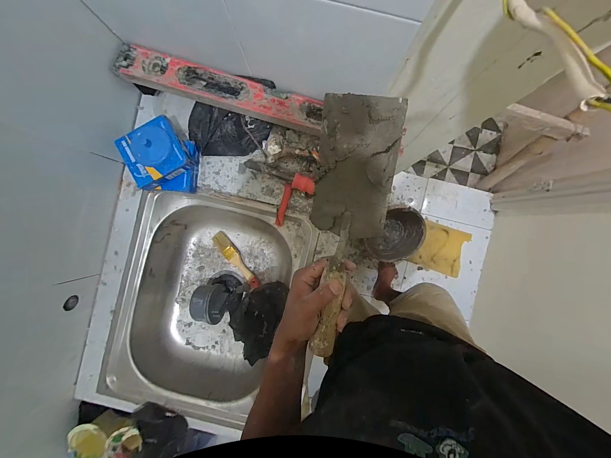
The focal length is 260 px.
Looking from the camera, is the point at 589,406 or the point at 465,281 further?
the point at 465,281

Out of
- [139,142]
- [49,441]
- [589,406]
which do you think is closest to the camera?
[139,142]

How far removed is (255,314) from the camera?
0.596m

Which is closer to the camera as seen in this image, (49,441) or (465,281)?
(49,441)

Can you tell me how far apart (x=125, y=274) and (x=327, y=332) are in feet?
1.590

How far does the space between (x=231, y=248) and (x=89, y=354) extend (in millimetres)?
385

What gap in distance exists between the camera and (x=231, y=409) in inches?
22.67

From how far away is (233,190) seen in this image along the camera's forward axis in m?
0.572

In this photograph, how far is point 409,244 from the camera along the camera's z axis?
1.292 metres

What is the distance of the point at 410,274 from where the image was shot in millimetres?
1418

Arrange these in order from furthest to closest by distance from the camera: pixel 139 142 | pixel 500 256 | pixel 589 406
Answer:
pixel 500 256 > pixel 589 406 > pixel 139 142

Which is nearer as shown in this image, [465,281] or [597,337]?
[597,337]

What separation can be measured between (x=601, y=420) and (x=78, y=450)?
1482 mm

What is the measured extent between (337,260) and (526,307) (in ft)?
4.036

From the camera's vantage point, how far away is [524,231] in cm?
116.2

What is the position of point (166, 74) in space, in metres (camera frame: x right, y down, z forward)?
(-0.263, -0.294, 0.494)

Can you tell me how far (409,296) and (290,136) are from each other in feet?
2.074

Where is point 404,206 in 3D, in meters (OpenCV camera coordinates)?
(0.454, -0.103, 1.192)

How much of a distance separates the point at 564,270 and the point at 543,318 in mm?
208

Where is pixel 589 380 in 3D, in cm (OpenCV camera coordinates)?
(96.5, 51.4, 88.5)

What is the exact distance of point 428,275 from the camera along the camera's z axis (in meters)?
1.417

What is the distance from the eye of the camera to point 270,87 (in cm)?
52.4

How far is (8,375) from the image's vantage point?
0.449 metres
